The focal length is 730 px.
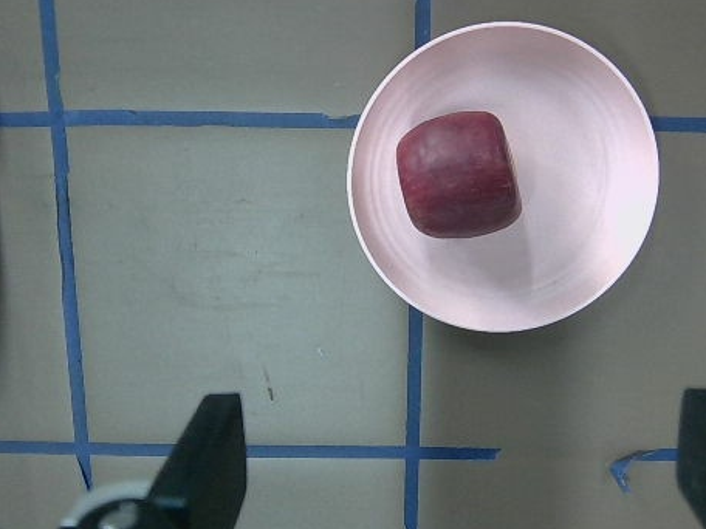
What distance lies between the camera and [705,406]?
130mm

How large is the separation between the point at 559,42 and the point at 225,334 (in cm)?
29.6

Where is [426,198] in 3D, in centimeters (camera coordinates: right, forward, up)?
(4.1, 40.4, 3.7)

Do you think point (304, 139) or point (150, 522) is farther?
point (304, 139)

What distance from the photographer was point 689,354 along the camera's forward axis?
498mm

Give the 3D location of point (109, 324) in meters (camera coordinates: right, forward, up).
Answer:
(-0.169, 0.521, -0.041)

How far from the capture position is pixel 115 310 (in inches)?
20.40

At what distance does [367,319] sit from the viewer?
508mm

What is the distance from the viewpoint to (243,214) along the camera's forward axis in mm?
496

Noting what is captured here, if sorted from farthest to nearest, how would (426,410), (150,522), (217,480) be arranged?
(426,410), (217,480), (150,522)

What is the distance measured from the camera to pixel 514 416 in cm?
51.8

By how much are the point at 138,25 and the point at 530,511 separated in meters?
0.435

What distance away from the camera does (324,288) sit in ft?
1.656

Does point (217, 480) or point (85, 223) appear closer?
point (217, 480)

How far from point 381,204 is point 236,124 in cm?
10.9

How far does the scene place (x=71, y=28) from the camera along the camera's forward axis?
0.473 m

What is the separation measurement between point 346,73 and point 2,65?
0.731 feet

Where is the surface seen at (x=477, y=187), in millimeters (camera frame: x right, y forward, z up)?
(69, 396, 42)

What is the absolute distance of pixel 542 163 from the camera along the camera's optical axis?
1.536 feet

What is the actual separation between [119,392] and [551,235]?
32.3 centimetres

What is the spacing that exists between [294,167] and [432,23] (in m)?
0.130

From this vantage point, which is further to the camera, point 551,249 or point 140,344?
point 140,344

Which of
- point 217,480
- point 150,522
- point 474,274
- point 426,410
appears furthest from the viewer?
point 426,410
